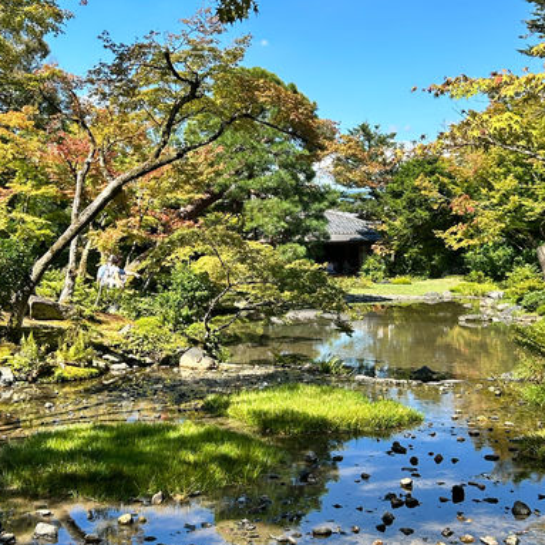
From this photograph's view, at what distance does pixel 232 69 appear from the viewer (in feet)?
37.6

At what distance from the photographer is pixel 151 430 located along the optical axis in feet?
28.6

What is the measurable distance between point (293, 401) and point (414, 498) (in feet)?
12.9

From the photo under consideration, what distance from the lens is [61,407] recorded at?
1056 centimetres

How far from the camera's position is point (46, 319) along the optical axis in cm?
1607

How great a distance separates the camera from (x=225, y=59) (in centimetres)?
1119

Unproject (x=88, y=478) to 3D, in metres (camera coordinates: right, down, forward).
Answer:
(-2.06, 2.27, 6.84)

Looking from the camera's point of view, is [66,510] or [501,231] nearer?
[66,510]

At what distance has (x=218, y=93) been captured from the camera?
11.8m

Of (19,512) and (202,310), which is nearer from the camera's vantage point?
(19,512)

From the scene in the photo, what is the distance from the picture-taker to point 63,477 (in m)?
6.82

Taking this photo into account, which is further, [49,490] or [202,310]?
[202,310]

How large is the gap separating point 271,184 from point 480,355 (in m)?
13.4

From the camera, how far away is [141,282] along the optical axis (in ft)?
71.8

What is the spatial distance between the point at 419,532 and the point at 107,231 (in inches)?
568

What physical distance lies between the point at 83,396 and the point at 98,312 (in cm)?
739

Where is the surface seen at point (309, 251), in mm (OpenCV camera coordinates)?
(2025, -1281, 33319)

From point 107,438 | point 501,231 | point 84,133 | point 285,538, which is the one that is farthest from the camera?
point 501,231

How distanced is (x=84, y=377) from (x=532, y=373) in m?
9.36

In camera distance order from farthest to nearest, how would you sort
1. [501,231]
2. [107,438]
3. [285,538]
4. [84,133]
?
[501,231], [84,133], [107,438], [285,538]

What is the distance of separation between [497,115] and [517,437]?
31.5 feet

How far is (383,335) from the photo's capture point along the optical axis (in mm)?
21124

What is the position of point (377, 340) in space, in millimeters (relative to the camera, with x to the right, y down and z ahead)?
(3399, 2146, 19960)
